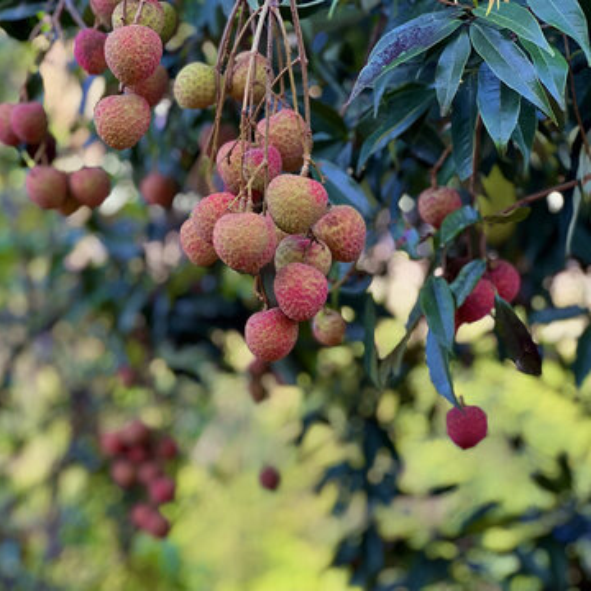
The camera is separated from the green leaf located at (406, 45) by 79.5 cm.
